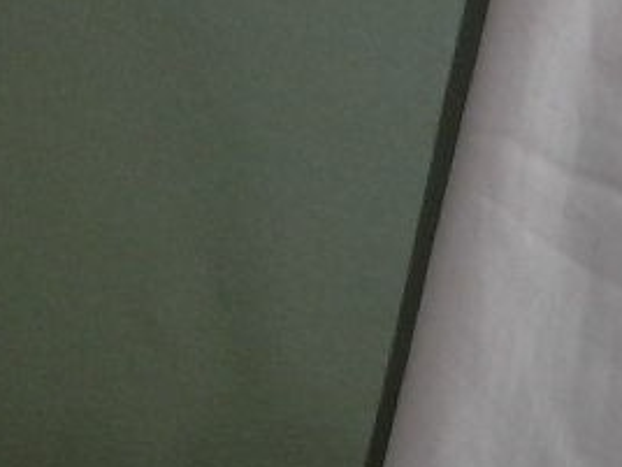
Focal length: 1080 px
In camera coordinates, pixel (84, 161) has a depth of 175 mm.
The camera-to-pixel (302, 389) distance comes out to 177 mm.
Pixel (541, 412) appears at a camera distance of 184 mm.
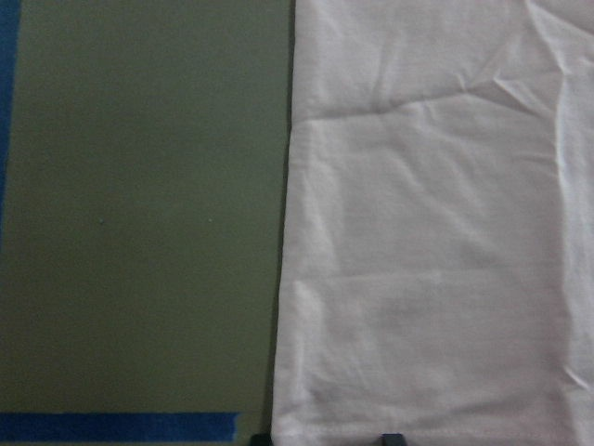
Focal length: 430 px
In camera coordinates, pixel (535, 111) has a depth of 167 mm.
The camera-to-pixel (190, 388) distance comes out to 152 mm.
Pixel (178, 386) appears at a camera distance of 152 mm.
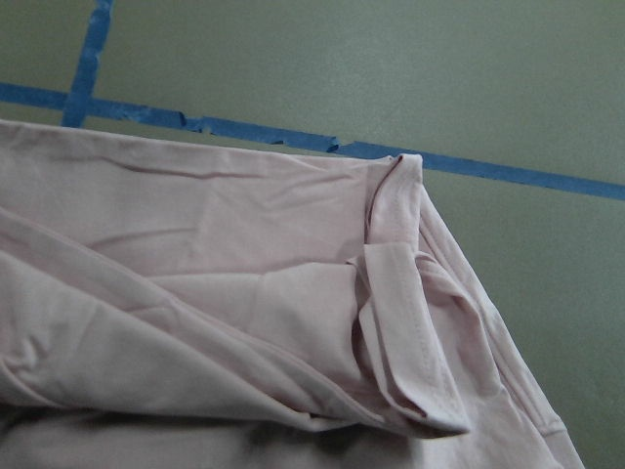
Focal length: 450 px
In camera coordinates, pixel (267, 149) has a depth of 226 mm.
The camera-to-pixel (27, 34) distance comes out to 220 mm.
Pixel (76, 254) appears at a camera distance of 189 mm.
